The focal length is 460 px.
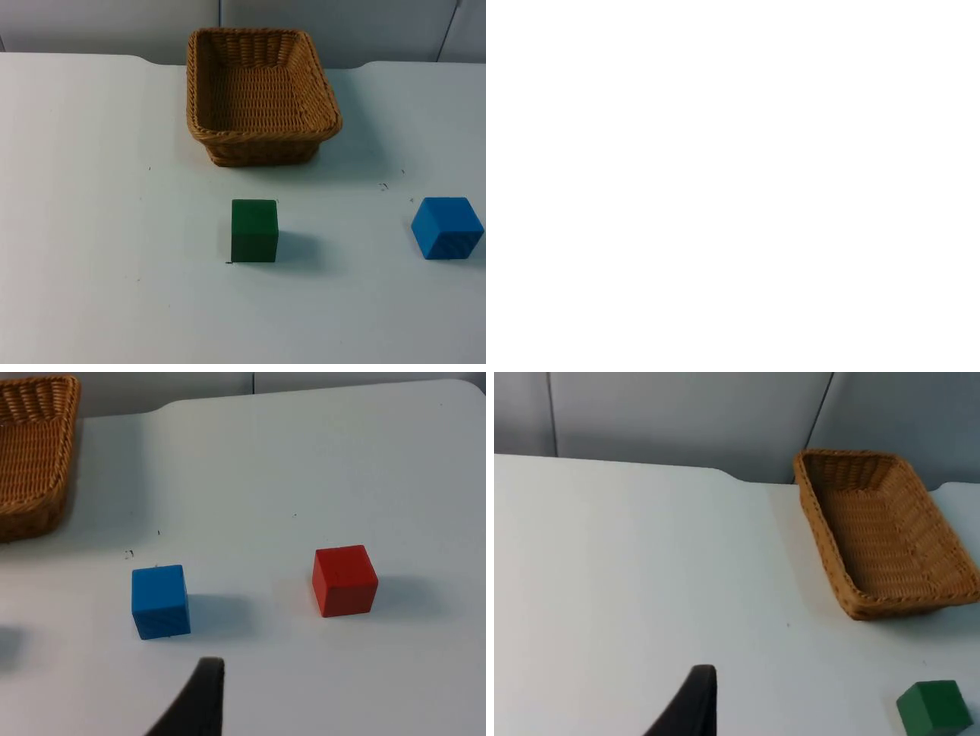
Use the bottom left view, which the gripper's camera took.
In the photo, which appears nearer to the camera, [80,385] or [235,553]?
[235,553]

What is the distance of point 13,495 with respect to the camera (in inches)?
23.37

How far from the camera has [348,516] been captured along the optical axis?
55.9 cm

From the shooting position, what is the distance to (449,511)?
1.828 ft

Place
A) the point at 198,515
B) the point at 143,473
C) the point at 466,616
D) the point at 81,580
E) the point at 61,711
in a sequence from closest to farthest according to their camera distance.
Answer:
the point at 61,711
the point at 466,616
the point at 81,580
the point at 198,515
the point at 143,473

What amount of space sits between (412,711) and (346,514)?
0.817 ft

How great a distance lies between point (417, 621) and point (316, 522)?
0.166 m

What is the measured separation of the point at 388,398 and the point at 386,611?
0.413 meters

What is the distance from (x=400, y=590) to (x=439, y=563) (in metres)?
0.060

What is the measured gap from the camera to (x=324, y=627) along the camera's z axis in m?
0.457

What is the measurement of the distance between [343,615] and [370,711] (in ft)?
0.326

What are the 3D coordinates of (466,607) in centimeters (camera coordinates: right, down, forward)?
(22.3, 4.0, 46.6)

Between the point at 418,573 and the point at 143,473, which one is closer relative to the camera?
the point at 418,573

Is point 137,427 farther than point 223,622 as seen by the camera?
Yes

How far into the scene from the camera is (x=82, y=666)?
1.439 ft

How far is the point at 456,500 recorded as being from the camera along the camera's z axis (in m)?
0.570

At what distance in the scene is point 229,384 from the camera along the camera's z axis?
0.776m

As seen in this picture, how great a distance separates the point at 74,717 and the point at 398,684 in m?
0.285

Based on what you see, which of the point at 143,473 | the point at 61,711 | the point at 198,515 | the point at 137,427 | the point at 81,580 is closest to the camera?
the point at 61,711

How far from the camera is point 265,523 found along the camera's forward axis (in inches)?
21.87

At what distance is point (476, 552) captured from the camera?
514 millimetres

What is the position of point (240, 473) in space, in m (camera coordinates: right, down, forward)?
(-0.001, -0.126, 0.621)

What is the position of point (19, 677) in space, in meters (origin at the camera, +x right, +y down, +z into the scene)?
(-0.206, 0.103, 0.433)
